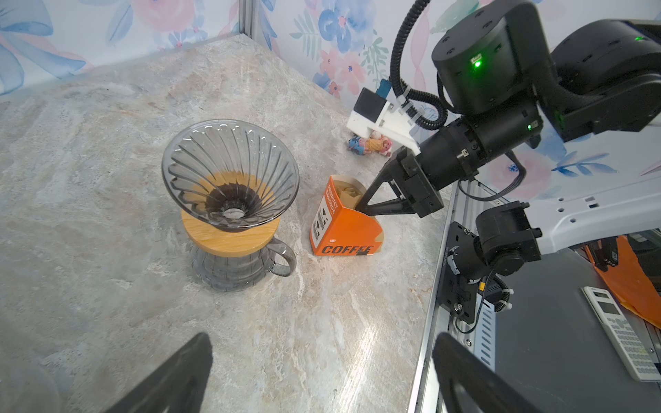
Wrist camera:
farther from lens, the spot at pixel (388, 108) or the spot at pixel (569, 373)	the spot at pixel (569, 373)
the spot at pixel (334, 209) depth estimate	31.0 centimetres
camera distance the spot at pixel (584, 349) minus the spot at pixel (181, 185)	26.7 centimetres
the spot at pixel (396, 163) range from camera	26.4 centimetres
